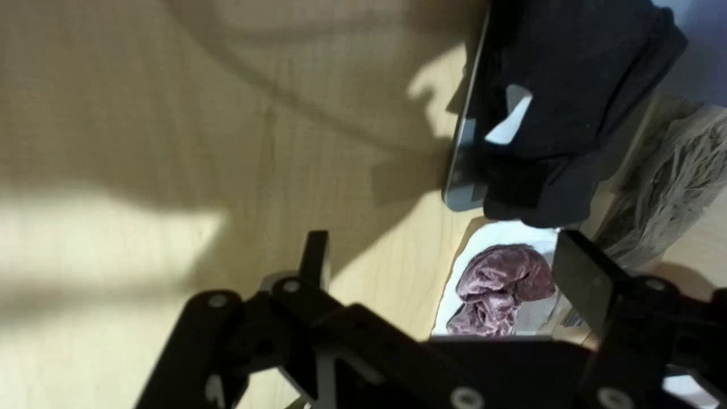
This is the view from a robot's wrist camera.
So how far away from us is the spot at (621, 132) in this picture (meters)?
0.327
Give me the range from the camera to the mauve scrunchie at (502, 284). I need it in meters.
0.332
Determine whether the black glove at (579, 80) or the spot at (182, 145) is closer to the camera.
spot at (182, 145)
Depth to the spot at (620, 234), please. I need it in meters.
0.362
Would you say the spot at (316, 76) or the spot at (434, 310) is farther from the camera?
spot at (434, 310)
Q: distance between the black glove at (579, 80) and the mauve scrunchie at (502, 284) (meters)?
0.181
